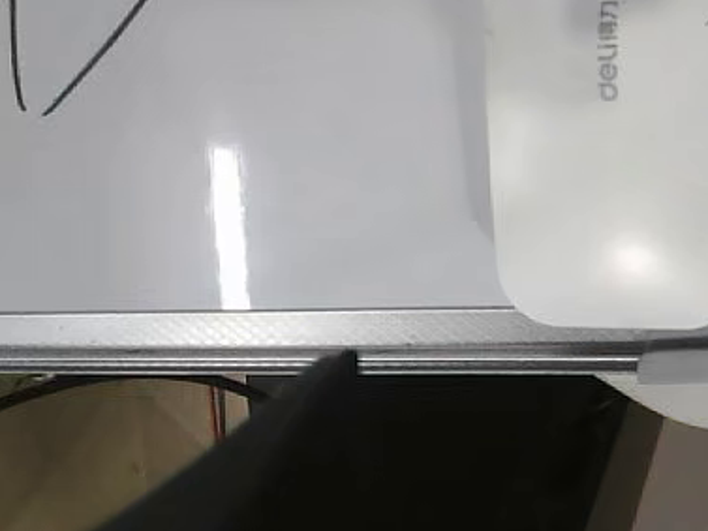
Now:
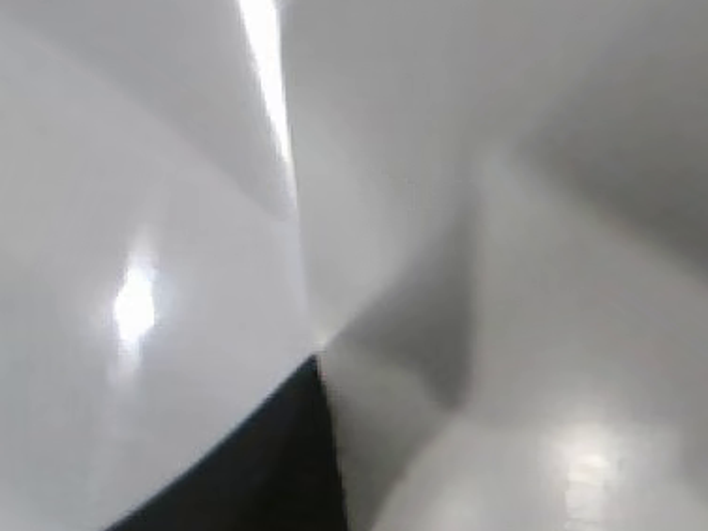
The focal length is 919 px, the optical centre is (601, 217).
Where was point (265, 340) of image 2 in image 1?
[331, 84]
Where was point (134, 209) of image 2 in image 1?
out of view
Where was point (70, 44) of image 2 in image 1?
out of view
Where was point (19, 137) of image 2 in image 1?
out of view
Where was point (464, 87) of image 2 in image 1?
out of view
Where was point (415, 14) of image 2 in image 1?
out of view
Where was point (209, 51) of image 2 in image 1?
out of view
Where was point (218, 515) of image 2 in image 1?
on the gripper
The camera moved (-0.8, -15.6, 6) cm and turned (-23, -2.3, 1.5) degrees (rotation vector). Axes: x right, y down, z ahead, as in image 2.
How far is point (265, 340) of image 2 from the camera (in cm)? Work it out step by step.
Match in image 1: (331, 84)
Lens distortion: small
Without the rotation = (331, 84) rotated by (23, 2.3, -1.5) degrees = (324, -327)
Disparity in y = -327 - 340 = -667 px
Pixels from centre = -327 - 217 = -544 px
Depth = (focal length * move down - pixels from centre * move ahead) / disparity = (919 * (-15.6) - (-544) * 6) / (-667) = (-14336.4 - (-3264)) / (-667) = -11072.4 / (-667) = 16.6 cm
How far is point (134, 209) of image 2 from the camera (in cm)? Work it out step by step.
Match in image 1: out of view, so can't triangulate
Depth by eye ~ 15.7 cm
